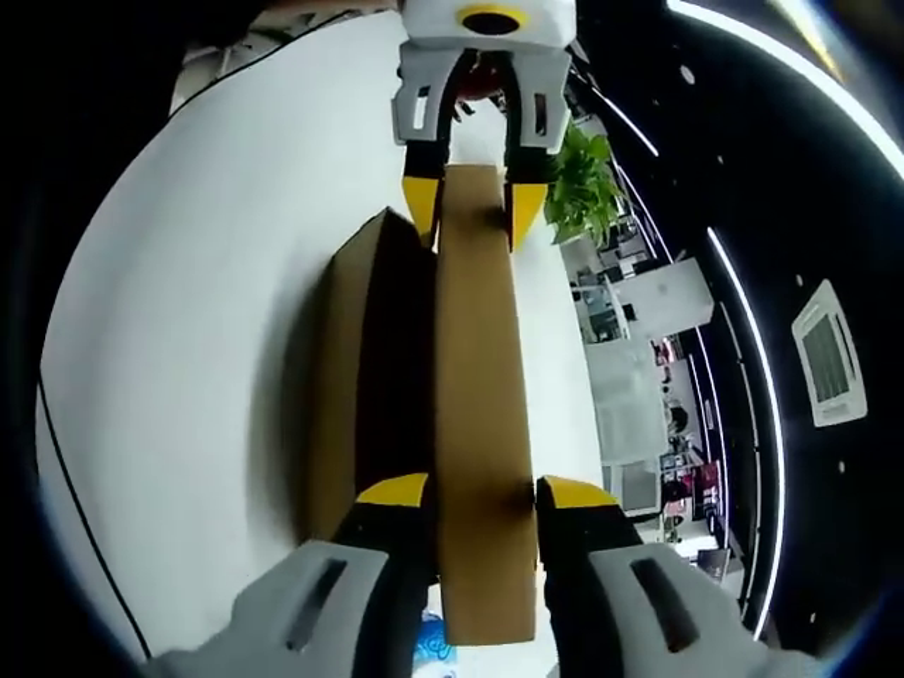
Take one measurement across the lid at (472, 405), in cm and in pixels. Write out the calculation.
Real size ≈ 3.6 cm
Edges: (435, 407), (526, 403)
Size in pixels = √((526 - 435)² + (407 - 403)²) = 91 px
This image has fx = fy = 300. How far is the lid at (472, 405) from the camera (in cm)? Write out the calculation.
Depth = focal length × real size / size in pixels = 300 × 3.6 / 91 = 11.9 cm
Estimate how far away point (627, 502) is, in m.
1.967
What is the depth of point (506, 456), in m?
0.107
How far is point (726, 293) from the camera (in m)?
3.491
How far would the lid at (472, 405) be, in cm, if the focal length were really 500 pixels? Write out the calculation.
Depth = focal length × real size / size in pixels = 500 × 3.6 / 91 = 19.8 cm
